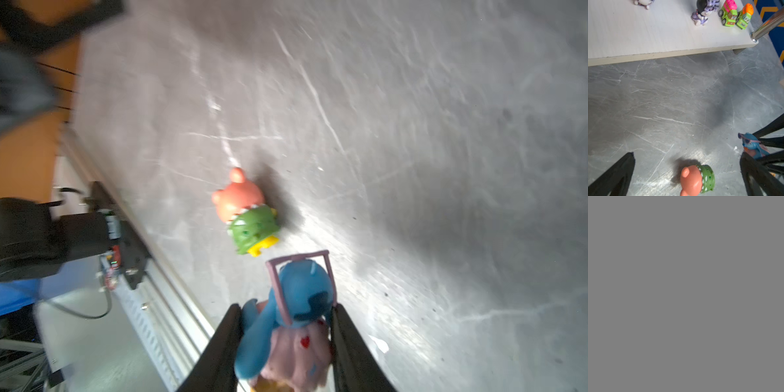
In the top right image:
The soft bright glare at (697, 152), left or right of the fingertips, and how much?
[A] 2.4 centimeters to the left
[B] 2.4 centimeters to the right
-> B
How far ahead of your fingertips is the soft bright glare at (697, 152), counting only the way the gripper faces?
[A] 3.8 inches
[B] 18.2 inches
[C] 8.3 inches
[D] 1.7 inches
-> A
